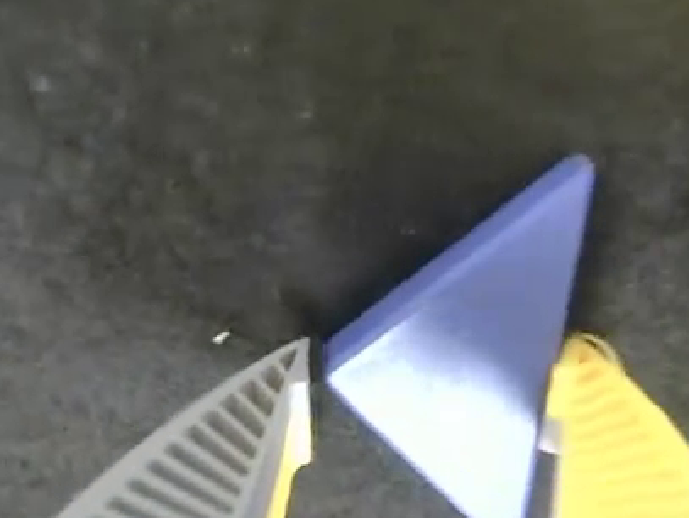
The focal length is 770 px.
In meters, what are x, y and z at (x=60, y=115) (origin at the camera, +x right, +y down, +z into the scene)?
(-0.039, -0.020, 0.108)

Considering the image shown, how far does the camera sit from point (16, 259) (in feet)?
0.388

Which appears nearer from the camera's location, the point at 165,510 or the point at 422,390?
the point at 165,510

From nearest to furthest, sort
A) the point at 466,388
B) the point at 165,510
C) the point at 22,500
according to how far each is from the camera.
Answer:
the point at 165,510 → the point at 466,388 → the point at 22,500

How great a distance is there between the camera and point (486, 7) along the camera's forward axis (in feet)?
0.319

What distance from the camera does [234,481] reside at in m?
0.096

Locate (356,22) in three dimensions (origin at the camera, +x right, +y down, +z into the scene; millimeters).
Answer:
(2, -31, 99)

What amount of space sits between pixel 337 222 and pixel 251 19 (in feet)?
0.099

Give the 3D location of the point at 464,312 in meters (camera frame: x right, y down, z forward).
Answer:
(0.017, 0.007, 0.107)

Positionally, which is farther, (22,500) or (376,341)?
(22,500)

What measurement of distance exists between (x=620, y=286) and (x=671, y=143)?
0.022 metres

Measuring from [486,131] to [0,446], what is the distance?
3.84 inches

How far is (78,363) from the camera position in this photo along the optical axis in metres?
0.126

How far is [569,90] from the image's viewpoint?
101 mm

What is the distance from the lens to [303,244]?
0.113 meters

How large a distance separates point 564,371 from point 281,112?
0.055 meters

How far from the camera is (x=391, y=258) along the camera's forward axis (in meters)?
0.113

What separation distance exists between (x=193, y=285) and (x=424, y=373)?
0.037 metres

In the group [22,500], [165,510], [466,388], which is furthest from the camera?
[22,500]

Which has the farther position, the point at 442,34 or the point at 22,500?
the point at 22,500

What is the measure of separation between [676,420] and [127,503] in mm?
84

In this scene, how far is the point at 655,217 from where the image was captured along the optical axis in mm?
107

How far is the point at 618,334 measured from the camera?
0.116m
